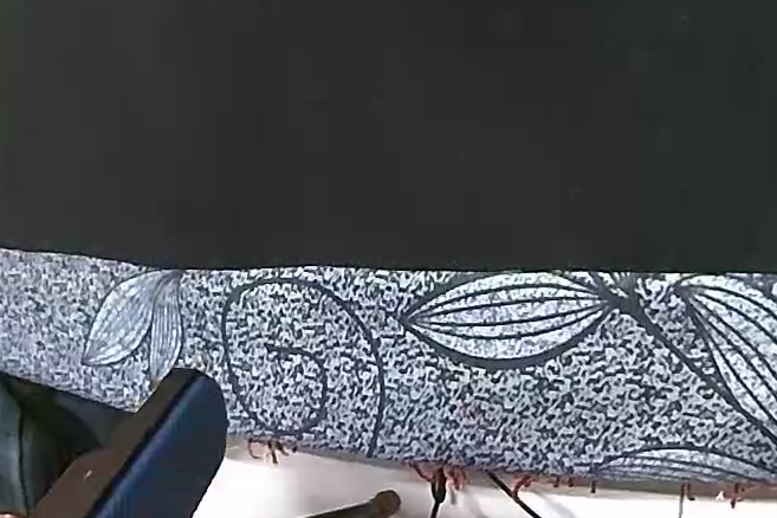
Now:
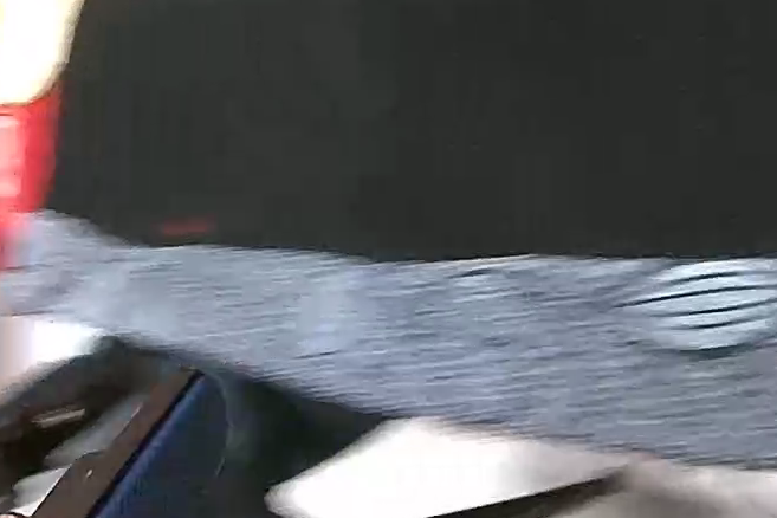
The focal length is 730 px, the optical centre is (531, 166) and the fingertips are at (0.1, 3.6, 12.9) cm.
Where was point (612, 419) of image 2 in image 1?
[425, 429]
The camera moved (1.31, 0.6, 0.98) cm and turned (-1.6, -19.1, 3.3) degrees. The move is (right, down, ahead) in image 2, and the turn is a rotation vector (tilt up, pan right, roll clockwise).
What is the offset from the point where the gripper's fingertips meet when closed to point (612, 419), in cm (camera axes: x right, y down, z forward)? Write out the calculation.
In image 1: (425, 429)
Lens distortion: too large to triangulate
Depth by eye: about 16.0 cm
Right of the camera: about 1.9 cm
Down from the camera: about 5.8 cm
Offset = (right, down, depth) - fingertips = (1.9, 5.8, 16.0) - (0.1, 3.6, 12.9) = (1.8, 2.2, 3.1) cm
Is that point where the fingertips would close? no
